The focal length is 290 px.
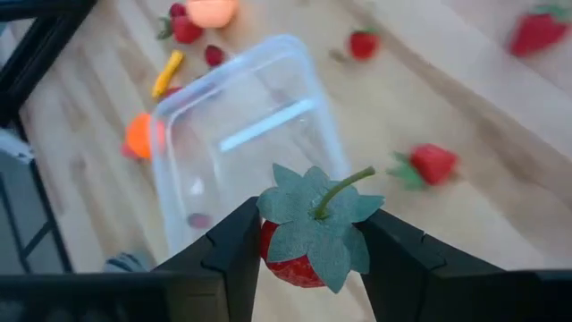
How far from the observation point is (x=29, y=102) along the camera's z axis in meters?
0.504

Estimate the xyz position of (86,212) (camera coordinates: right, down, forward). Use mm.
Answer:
(-279, 74, 407)

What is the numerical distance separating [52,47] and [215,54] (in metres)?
0.342

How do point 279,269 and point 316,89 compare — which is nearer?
point 279,269

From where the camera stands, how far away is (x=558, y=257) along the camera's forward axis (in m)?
0.199

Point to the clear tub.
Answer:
(238, 134)

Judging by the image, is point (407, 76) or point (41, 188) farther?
point (41, 188)

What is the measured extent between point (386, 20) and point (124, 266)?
374mm

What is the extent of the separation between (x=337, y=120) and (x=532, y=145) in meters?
0.148

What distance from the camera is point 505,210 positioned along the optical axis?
21.3cm

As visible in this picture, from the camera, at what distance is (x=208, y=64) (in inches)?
13.51

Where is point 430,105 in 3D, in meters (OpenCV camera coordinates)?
(0.122, -0.045, 0.242)

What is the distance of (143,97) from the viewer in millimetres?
384

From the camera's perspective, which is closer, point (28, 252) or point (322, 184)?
point (322, 184)

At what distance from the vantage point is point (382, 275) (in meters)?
0.080

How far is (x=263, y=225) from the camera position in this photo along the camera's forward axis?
0.093m

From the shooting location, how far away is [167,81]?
0.366 m

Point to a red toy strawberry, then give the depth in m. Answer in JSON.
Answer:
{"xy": [307, 233], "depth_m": 0.089}

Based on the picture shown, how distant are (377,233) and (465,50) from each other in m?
0.224
